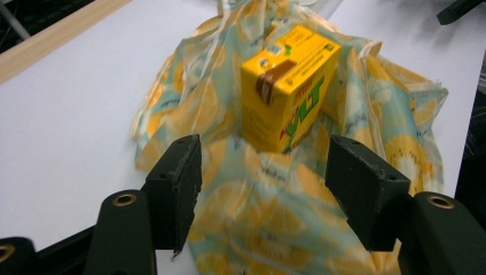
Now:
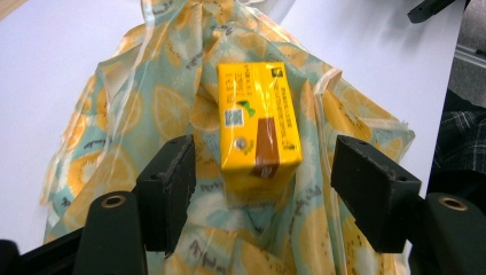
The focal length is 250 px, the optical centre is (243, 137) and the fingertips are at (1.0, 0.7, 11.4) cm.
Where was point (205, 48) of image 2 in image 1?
[265, 34]
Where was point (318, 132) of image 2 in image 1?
[362, 82]
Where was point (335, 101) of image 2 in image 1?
[377, 62]
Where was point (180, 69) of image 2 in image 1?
[246, 45]
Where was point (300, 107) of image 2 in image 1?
[348, 65]
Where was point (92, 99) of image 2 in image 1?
[169, 72]
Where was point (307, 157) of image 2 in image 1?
[354, 95]
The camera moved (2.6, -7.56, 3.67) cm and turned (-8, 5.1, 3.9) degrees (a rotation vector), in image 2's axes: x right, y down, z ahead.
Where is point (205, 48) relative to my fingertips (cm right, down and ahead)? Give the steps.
Same point in image 1: (265, 34)
Lens distortion: small
Corrected for the turn = (265, 34) rotated by (8, -5.1, -3.9) degrees = (235, -10)
Parallax in y = -10 - 48 = -58 px
Pixels from centre = -10 - 137 = -147 px
Depth = (focal length * move down - pixels from centre * move ahead) / parallax = (250 * (-7.56) - (-147) * 3.67) / (-58) = (-1890 - (-539.49)) / (-58) = -1350.51 / (-58) = 23.3 cm
Right of the camera = (x - centre x) * depth / focal length = (205 - 243) * 23.3 / 250 = -3.5 cm
Down from the camera = (y - centre y) * depth / focal length = (48 - 137) * 23.3 / 250 = -8.3 cm
From the fingertips = (right, down, depth) - fingertips = (-3.5, -8.3, 23.3) - (1.0, 0.7, 11.4) = (-4.5, -9.0, 11.9) cm
Between the fingers? no
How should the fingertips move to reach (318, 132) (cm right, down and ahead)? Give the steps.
Same point in image 1: (362, 82)
Lens distortion: small
Corrected for the turn = (362, 82) rotated by (8, -5.1, -3.9) degrees = (335, 39)
Parallax in y = 39 - 132 = -93 px
Pixels from centre = 39 - 137 = -98 px
Depth = (focal length * move down - pixels from centre * move ahead) / parallax = (250 * (-7.56) - (-98) * 3.67) / (-93) = (-1890 - (-359.66)) / (-93) = -1530.34 / (-93) = 16.5 cm
Right of the camera = (x - centre x) * depth / focal length = (318 - 243) * 16.5 / 250 = 5.0 cm
Down from the camera = (y - centre y) * depth / focal length = (132 - 137) * 16.5 / 250 = -0.3 cm
From the fingertips = (right, down, depth) - fingertips = (5.0, -0.3, 16.5) - (1.0, 0.7, 11.4) = (4.0, -1.0, 5.1) cm
Between the fingers? no
